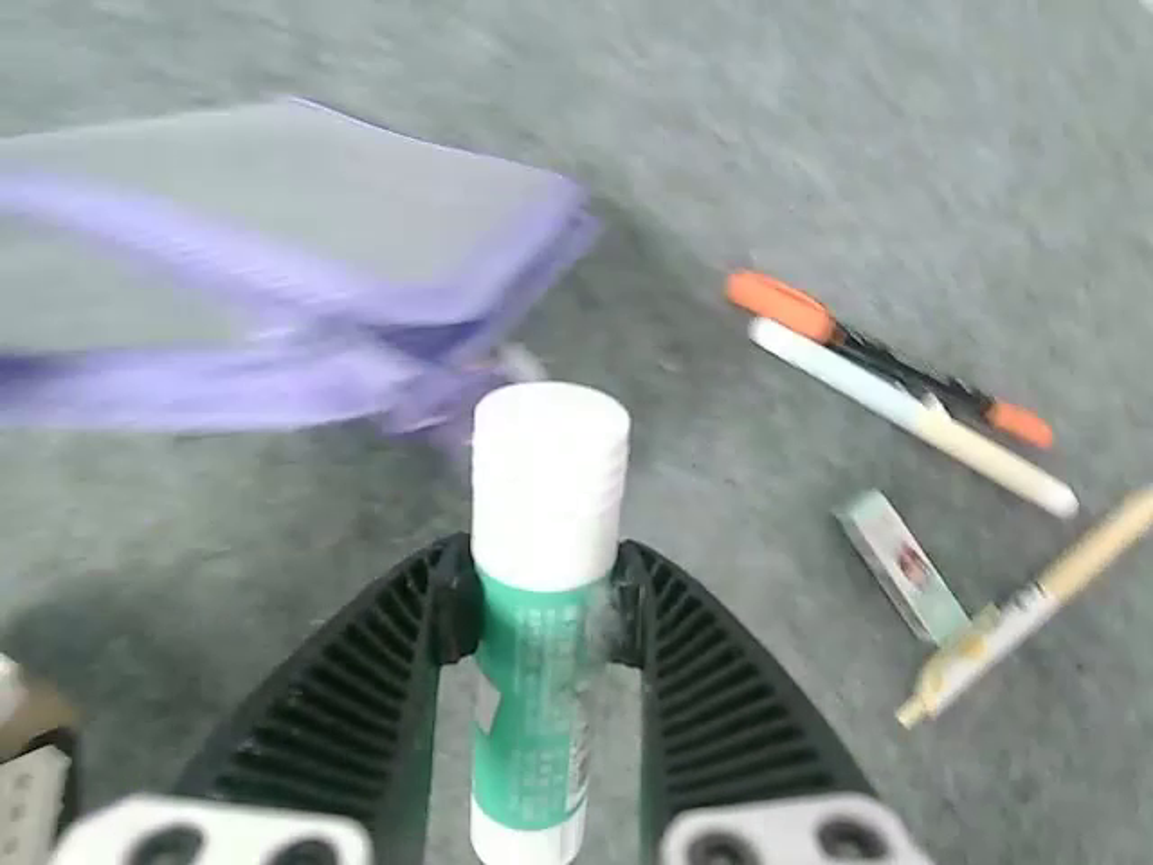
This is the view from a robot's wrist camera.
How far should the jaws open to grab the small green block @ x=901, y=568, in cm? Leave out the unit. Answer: 2.0
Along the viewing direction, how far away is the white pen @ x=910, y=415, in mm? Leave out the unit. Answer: 316
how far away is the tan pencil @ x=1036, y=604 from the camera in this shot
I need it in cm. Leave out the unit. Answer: 31.4
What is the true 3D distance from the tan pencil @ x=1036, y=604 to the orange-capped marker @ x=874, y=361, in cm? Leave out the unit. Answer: 11.2
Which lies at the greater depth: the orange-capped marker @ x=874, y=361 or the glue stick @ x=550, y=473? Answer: orange-capped marker
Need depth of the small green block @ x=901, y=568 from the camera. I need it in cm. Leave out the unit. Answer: 30.2
